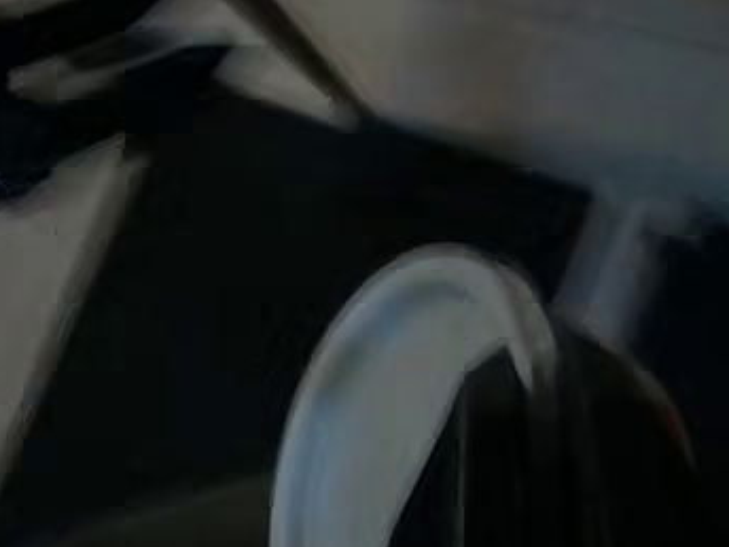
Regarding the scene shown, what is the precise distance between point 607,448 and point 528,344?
2.5 cm

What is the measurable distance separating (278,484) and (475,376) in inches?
3.10

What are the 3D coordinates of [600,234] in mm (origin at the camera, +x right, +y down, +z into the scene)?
(252, -41, 888)

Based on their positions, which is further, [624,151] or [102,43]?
[624,151]

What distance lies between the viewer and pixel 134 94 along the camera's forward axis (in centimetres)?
28.5

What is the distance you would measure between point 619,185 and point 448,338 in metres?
0.79

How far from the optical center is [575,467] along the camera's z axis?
3.12 inches

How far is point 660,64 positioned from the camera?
34.82 inches

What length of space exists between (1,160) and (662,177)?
28.71 inches

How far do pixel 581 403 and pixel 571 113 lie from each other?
0.91 metres

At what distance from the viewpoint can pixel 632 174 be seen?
0.88 m

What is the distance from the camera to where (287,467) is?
164mm

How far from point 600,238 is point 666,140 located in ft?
0.41

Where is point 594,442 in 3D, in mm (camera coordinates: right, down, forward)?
(21, 16, 78)

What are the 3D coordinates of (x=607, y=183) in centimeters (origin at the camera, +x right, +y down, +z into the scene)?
(26.3, -9.7, 89.7)

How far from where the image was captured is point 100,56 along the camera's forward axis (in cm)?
28.9

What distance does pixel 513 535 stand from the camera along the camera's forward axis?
2.91 inches

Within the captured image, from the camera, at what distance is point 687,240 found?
0.83 meters

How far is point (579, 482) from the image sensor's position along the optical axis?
3.01 inches

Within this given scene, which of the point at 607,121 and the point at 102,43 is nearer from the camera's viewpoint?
the point at 102,43
